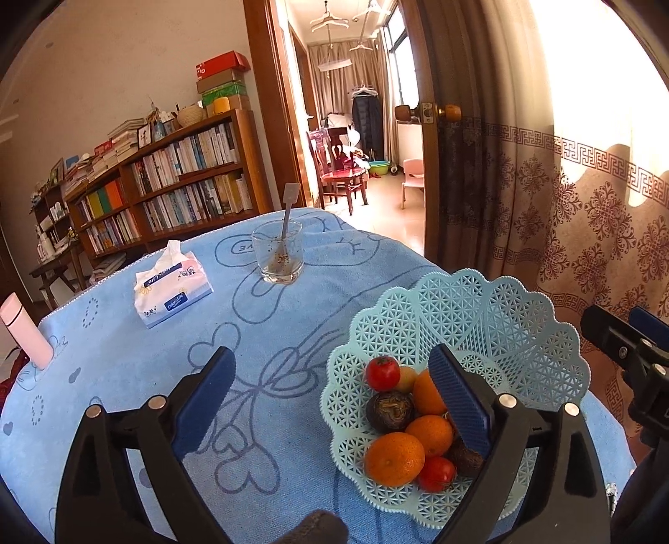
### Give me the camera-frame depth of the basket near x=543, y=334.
16.4 cm

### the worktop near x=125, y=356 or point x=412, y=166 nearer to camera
the worktop near x=125, y=356

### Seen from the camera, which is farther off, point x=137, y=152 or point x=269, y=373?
point x=137, y=152

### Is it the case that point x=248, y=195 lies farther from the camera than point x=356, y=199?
no

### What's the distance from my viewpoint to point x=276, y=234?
38.8 cm

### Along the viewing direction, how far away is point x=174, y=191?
117.5 cm

